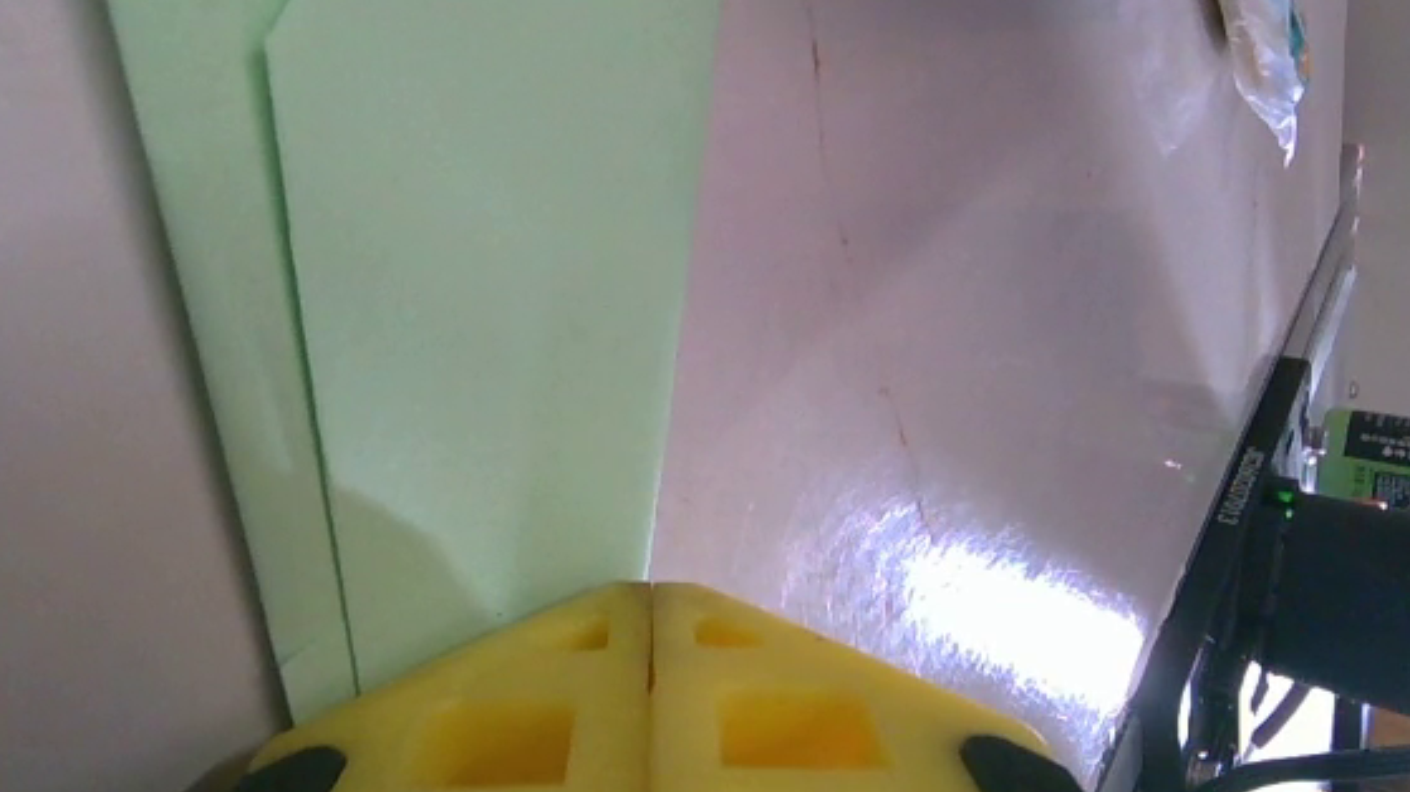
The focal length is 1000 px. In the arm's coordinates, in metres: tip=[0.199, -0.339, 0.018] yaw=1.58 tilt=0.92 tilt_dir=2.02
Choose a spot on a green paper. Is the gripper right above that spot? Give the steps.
Green paper: pixel (490, 49)
Going straight down, the gripper lands at: (604, 619)
Gap right in the image ≈ -0.014 m
Gap up in the image ≈ 0.054 m
Image right, in the arm's axes = (cos(yaw), sin(yaw)) = (cos(1.58), sin(1.58)) = (-0.009, 1.000)
Image up, in the arm's axes = (-sin(yaw), cos(yaw)) = (-1.000, -0.009)
Move = gap right × image right + gap up × image up = -0.014 × (-0.009, 1.000) + 0.054 × (-1.000, -0.009) = (-0.054, -0.014) m
Target = tip + move = (0.199, -0.339) + (-0.054, -0.014) = (0.145, -0.353) m
Distance to move = √((-0.054)² + (-0.014)²) = 0.056 m
Lined up (within 0.02 m)? 0.056 ≥ 0.02, so no
